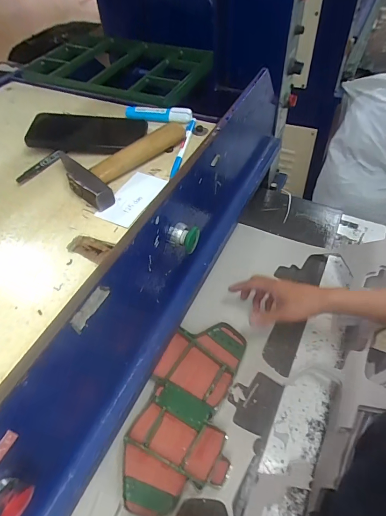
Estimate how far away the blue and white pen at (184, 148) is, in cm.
47.9
